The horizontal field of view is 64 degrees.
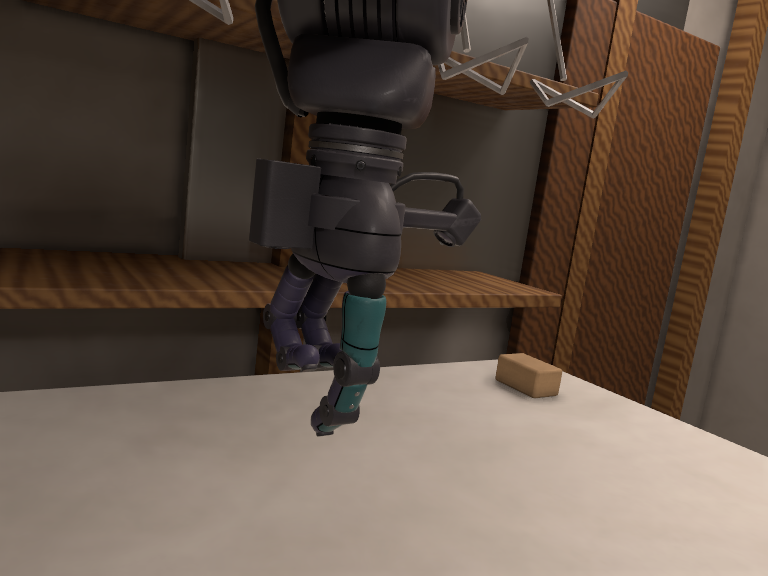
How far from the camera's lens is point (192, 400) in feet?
3.89

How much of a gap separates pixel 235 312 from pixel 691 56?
2.08m

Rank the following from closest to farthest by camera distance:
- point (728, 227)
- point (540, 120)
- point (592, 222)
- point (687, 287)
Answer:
point (540, 120), point (592, 222), point (687, 287), point (728, 227)

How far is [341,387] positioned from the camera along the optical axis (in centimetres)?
23.6

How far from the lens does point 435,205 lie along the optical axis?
2032 millimetres

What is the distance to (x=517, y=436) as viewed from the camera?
1.22 meters

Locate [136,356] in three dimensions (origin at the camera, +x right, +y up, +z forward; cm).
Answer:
(-67.6, -18.7, 168.4)

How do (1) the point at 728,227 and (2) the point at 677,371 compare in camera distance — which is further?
(1) the point at 728,227

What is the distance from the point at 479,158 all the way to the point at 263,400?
1221 millimetres

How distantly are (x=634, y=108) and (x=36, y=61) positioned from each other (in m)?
2.02

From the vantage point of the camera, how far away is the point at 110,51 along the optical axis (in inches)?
58.87

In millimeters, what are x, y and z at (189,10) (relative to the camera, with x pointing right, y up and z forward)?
(-398, 568, 1262)

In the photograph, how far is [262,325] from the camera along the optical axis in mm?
1807

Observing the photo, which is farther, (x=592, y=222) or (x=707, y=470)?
(x=592, y=222)

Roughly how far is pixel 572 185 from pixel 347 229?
221.6cm

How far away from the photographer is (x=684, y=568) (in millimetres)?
835

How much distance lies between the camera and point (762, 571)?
33.57 inches

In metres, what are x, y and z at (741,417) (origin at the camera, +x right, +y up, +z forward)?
(1.871, -0.678, 3.228)

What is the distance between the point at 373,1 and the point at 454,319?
2.10m

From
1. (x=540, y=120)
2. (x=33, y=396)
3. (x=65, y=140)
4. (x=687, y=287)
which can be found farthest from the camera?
(x=687, y=287)

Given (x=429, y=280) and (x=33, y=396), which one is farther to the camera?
(x=429, y=280)

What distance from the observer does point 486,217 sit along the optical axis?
2162 mm

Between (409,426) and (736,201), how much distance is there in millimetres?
2698
